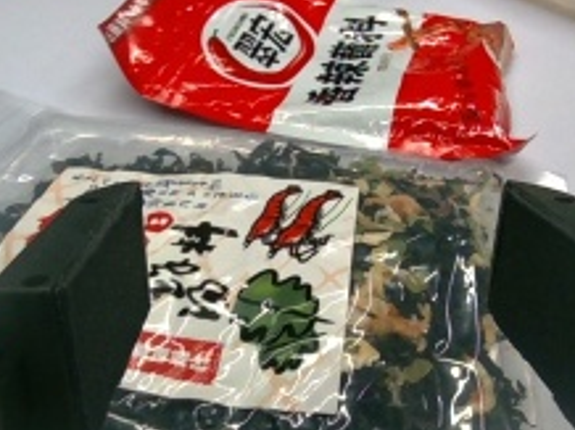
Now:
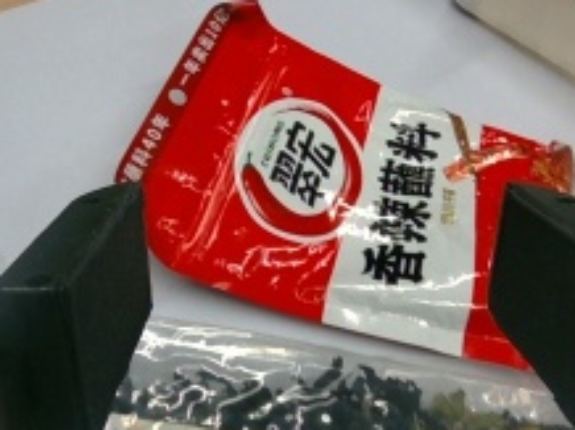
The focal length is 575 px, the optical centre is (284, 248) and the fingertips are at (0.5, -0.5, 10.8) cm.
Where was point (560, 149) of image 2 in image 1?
[492, 22]
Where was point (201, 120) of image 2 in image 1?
[175, 4]
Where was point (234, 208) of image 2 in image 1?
[198, 62]
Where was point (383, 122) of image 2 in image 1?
[337, 18]
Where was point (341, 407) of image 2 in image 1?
[267, 162]
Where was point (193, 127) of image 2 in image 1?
[168, 8]
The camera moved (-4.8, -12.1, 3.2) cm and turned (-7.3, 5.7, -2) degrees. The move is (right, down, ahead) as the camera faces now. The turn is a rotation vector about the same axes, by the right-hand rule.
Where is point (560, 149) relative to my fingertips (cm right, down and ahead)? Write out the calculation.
In image 1: (492, 22)
Lens distortion: small
Without the rotation = (492, 22) rotated by (7.3, -5.7, 2) degrees = (449, -52)
Disparity in y = -52 - 149 = -201 px
Pixels from centre = -52 - 248 = -300 px
Depth = (focal length * move down - pixels from centre * move ahead) / disparity = (575 * (-12.1) - (-300) * 3.2) / (-201) = (-6957.5 - (-960)) / (-201) = -5997.5 / (-201) = 29.8 cm
Right of the camera = (x - centre x) * depth / focal length = (560 - 284) * 29.8 / 575 = 14.3 cm
Down from the camera = (y - centre y) * depth / focal length = (149 - 248) * 29.8 / 575 = -5.1 cm
Offset = (right, down, depth) - fingertips = (14.3, -5.1, 29.8) - (0.5, -0.5, 10.8) = (13.8, -4.6, 19.0) cm
Between the fingers? no
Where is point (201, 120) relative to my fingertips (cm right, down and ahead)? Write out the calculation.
In image 1: (175, 4)
Lens distortion: small
Without the rotation = (175, 4) rotated by (7.3, -5.7, 2) degrees = (116, -101)
Disparity in y = -101 - 120 = -221 px
Pixels from centre = -101 - 248 = -349 px
Depth = (focal length * move down - pixels from centre * move ahead) / disparity = (575 * (-12.1) - (-349) * 3.2) / (-221) = (-6957.5 - (-1116.8)) / (-221) = -5840.7 / (-221) = 26.4 cm
Right of the camera = (x - centre x) * depth / focal length = (201 - 284) * 26.4 / 575 = -3.8 cm
Down from the camera = (y - centre y) * depth / focal length = (120 - 248) * 26.4 / 575 = -5.9 cm
Offset = (right, down, depth) - fingertips = (-3.8, -5.9, 26.4) - (0.5, -0.5, 10.8) = (-4.3, -5.4, 15.6) cm
Between the fingers? no
